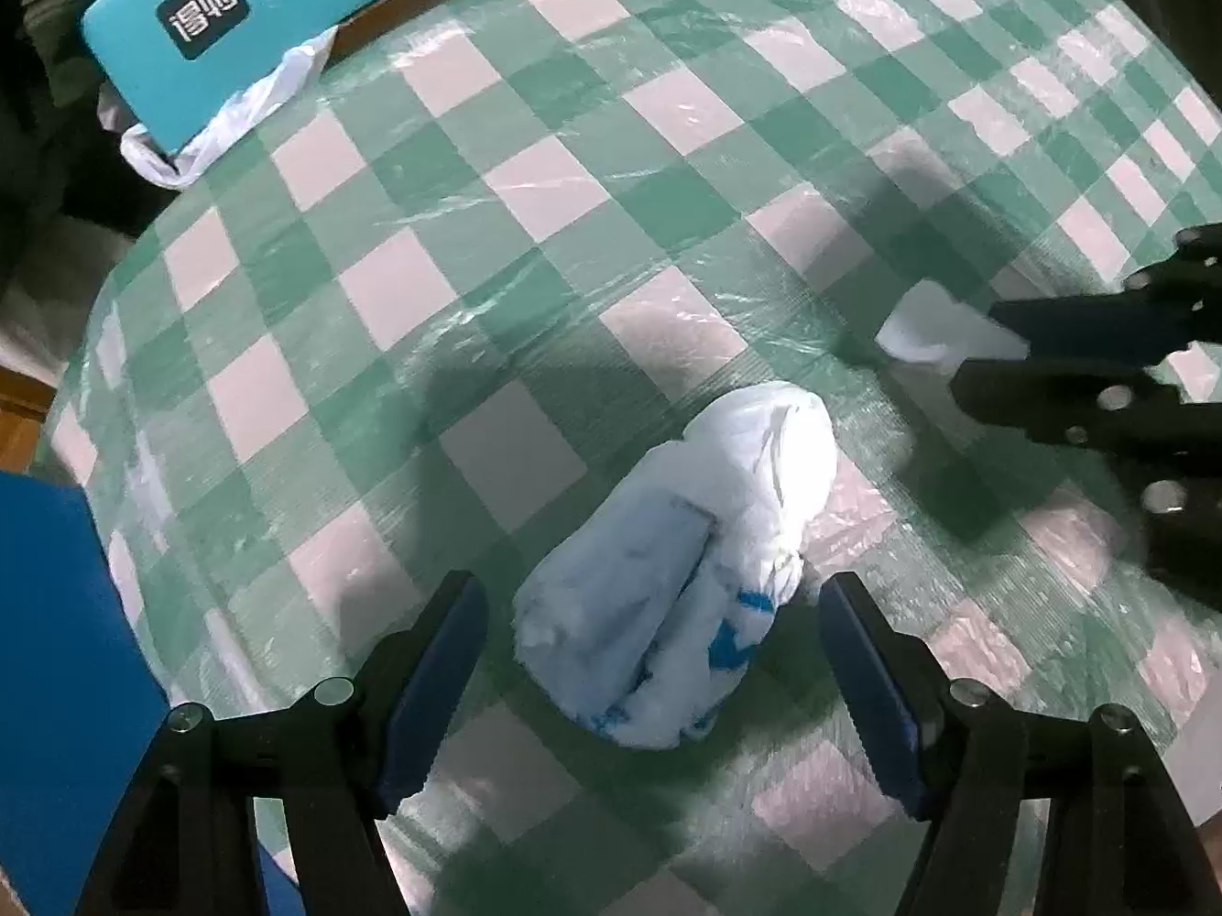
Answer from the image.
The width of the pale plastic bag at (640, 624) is 4.4 cm.
